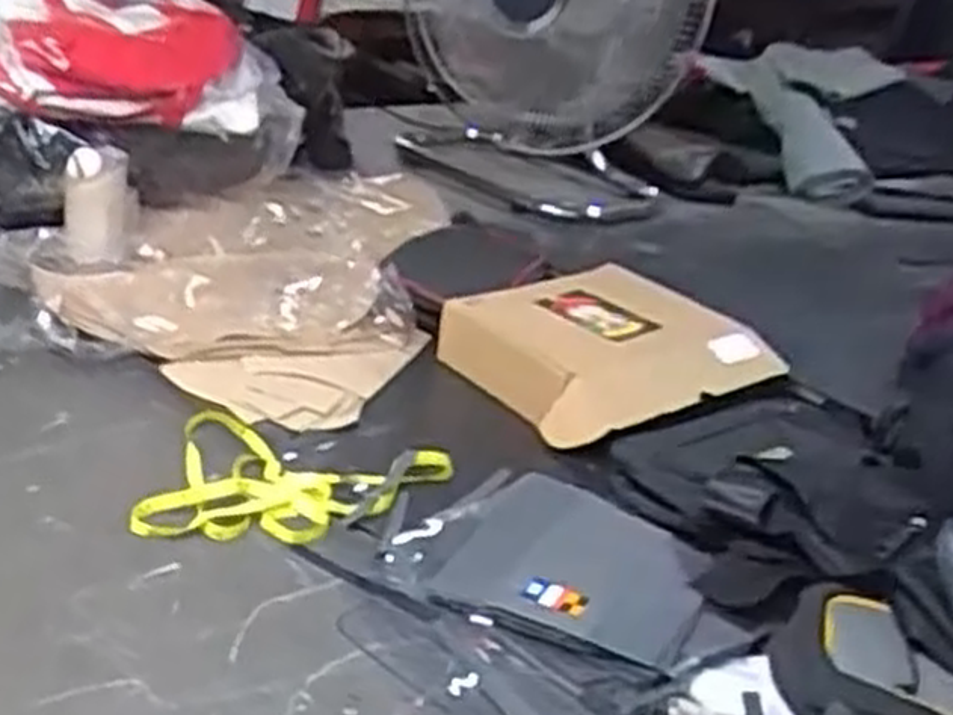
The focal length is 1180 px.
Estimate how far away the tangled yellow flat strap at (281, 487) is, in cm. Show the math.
Edge pixels: (128, 528), (452, 467)
Real size ≈ 28.8 cm
Size in pixels = √((452 - 128)² + (528 - 467)²) = 330 px
Depth = focal length × real size / size in pixels = 1180 × 28.8 / 330 = 103.0 cm
